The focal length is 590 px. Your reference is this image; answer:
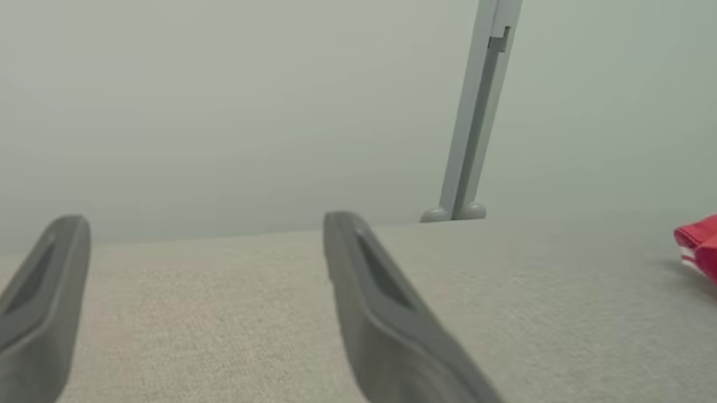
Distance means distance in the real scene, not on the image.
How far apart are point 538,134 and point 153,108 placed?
0.578 meters

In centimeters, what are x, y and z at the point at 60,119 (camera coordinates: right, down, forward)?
(-34.4, -9.7, 63.6)

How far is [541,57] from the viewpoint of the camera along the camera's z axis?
90.6 cm

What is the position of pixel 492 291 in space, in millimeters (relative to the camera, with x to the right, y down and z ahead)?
(87, 61, 431)

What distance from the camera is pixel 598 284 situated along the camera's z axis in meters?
0.469

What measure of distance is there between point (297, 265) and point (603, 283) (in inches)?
8.57

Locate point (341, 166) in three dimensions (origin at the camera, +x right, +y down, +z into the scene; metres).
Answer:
(-0.025, -0.048, 0.833)

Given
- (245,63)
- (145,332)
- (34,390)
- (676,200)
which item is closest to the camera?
(34,390)

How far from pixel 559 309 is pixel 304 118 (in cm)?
44.3

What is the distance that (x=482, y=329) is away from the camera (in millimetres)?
382

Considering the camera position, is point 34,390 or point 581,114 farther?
point 581,114

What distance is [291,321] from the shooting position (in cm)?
35.9

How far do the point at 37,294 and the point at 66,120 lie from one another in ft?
2.122

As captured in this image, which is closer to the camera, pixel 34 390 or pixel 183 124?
pixel 34 390

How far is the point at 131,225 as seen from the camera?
0.728m

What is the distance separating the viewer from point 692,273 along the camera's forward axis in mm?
515

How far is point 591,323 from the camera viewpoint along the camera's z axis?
0.411 meters

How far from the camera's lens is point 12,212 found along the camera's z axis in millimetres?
652

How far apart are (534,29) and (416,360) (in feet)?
2.865

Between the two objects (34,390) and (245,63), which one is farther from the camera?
(245,63)

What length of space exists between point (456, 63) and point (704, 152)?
539 millimetres

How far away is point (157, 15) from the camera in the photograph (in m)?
0.641

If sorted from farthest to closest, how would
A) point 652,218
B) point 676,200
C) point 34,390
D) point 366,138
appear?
point 676,200
point 366,138
point 652,218
point 34,390
